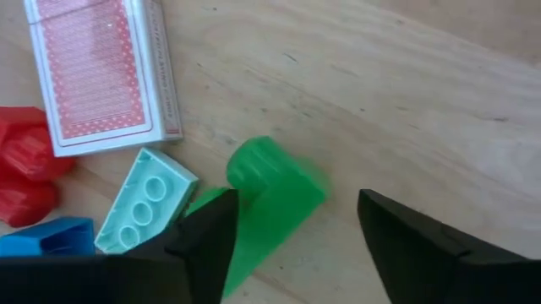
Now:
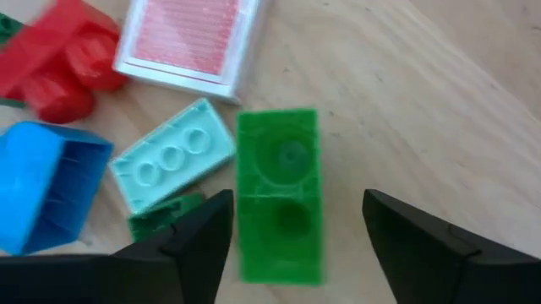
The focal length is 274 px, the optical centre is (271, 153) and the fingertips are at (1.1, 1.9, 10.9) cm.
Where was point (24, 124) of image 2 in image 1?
[2, 239]
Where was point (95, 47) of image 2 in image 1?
[29, 143]
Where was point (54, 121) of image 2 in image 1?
[29, 222]
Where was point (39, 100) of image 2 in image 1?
[3, 212]
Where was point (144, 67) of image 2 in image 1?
[80, 143]
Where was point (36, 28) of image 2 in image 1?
out of view
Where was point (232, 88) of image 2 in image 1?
[162, 129]
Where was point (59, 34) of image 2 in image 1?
out of view
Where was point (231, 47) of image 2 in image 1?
[143, 92]
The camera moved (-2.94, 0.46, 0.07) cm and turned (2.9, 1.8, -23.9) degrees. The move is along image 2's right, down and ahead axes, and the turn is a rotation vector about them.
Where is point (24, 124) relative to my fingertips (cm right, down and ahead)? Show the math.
In image 1: (2, 239)
Lens distortion: small
Without the rotation = (2, 239) rotated by (-2.9, -1.8, 23.9) degrees = (-33, 133)
Shift in x = -33 - 24 = -57 px
Pixels from centre = -33 - 271 = -304 px
Depth = (focal length · move right - pixels from centre · move ahead) / shift = (274 · (-2.94) - (-304) · 0.07) / (-57) = (-805.56 - (-21.28)) / (-57) = -784.28 / (-57) = 13.8 cm
Right of the camera ≈ -12.6 cm
Down from the camera ≈ -1.5 cm
From the fingertips = (right, down, depth) - fingertips = (-12.6, -1.5, 13.8) - (1.1, 1.9, 10.9) = (-13.7, -3.4, 2.9) cm
Between the fingers? no
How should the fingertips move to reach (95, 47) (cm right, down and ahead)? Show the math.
In image 1: (29, 143)
Lens distortion: small
Without the rotation = (29, 143) rotated by (-2.9, -1.8, 23.9) degrees = (39, 56)
Shift in x = 39 - 95 = -56 px
Pixels from centre = 39 - 271 = -232 px
Depth = (focal length · move right - pixels from centre · move ahead) / shift = (274 · (-2.94) - (-232) · 0.07) / (-56) = (-805.56 - (-16.24)) / (-56) = -789.32 / (-56) = 14.1 cm
Right of the camera ≈ -9.2 cm
Down from the camera ≈ -5.6 cm
From the fingertips = (right, down, depth) - fingertips = (-9.2, -5.6, 14.1) - (1.1, 1.9, 10.9) = (-10.3, -7.5, 3.2) cm
Between the fingers? no
